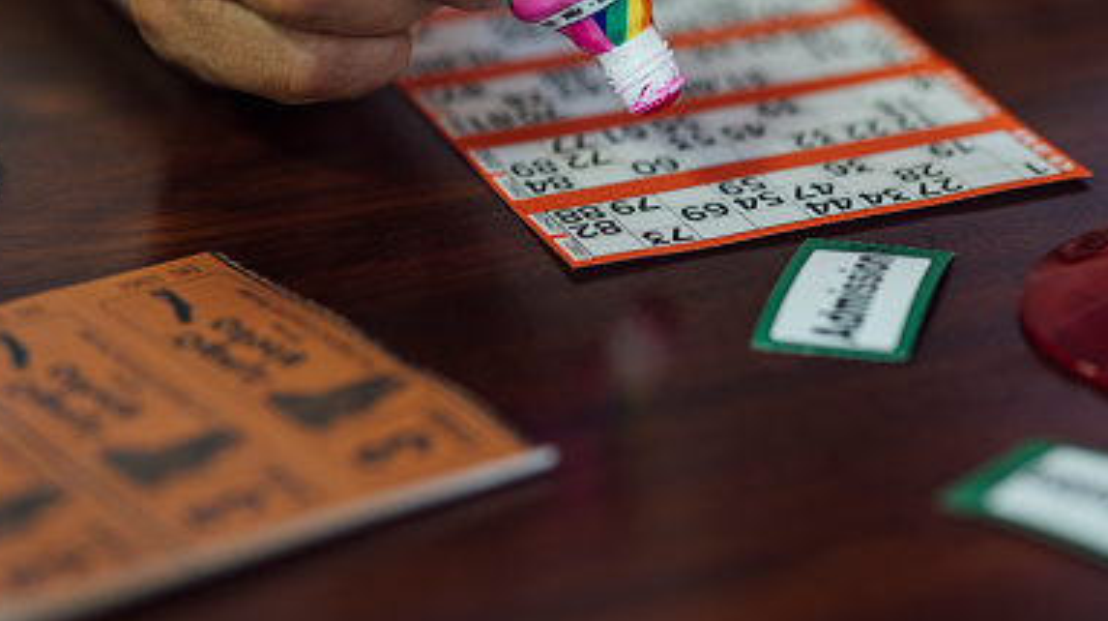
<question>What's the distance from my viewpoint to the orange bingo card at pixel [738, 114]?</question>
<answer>0.601 m.</answer>
